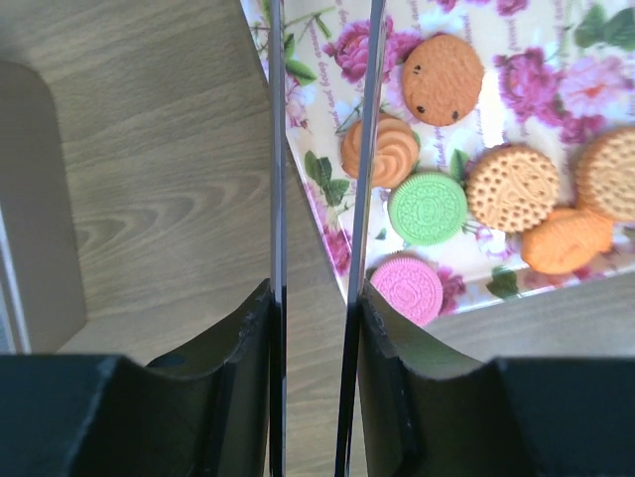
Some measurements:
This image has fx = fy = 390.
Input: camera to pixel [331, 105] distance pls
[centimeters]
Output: Roughly 21.1 cm from the viewpoint.
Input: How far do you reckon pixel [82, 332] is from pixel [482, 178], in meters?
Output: Approximately 0.291 m.
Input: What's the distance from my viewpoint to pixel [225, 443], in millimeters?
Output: I'd say 69 mm.
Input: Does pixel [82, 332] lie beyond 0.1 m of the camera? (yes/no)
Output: Yes.
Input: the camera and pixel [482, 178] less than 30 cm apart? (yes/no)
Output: Yes.
